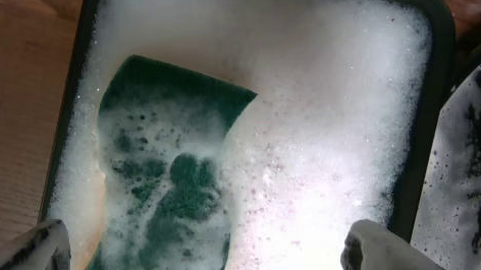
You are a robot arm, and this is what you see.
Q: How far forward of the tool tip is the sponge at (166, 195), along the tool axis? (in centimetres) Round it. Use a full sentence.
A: Counting only the direction the gripper points, the sponge at (166, 195) is ahead of the jaw tips by 6 cm.
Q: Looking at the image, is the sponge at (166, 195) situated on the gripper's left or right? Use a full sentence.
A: To center on the sponge at (166, 195), the arm must translate left.
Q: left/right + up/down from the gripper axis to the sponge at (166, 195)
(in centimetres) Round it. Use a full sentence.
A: In the gripper's frame, pointing the fingers straight at the sponge at (166, 195) calls for a shift of 2 cm to the left and 3 cm down.
